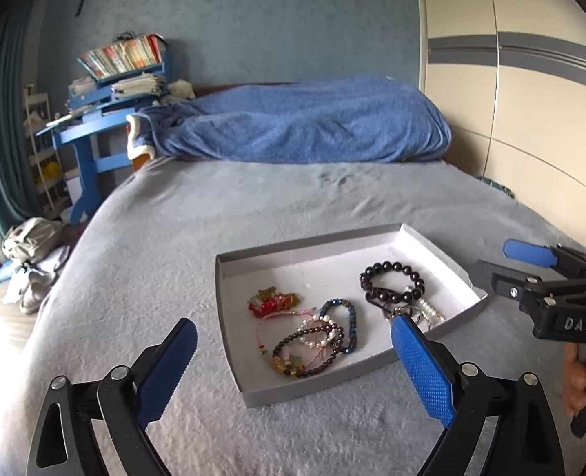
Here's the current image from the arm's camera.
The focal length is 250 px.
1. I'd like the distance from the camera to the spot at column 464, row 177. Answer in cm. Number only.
81.4
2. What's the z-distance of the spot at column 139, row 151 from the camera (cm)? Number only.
77.2
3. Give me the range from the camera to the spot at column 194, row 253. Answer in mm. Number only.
370
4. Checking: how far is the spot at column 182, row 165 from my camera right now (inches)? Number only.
32.3
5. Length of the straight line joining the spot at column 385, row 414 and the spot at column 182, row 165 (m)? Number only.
0.911
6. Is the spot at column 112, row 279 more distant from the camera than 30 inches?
no
